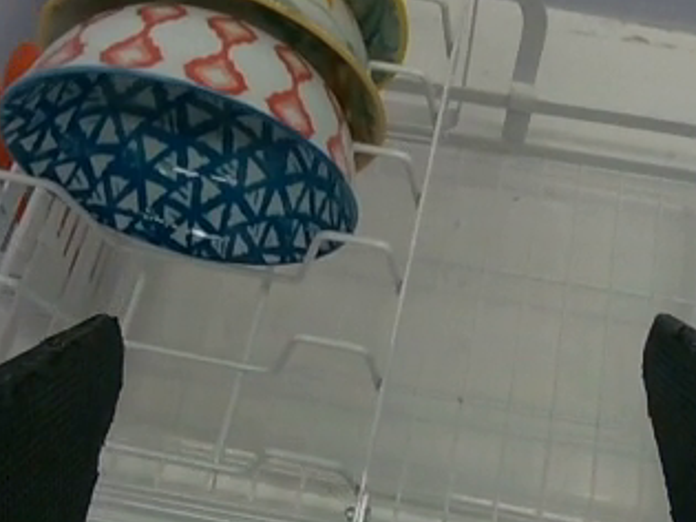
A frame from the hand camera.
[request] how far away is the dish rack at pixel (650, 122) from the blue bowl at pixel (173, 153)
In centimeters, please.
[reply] roughly 30.1cm
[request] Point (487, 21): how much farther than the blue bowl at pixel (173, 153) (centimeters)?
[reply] roughly 32.4cm
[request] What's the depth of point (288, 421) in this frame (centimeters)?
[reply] roughly 53.2cm
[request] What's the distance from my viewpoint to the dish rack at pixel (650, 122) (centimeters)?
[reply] roughly 50.1cm
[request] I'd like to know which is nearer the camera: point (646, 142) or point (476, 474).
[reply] point (476, 474)
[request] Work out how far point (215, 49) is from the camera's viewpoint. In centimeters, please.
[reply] roughly 24.3cm
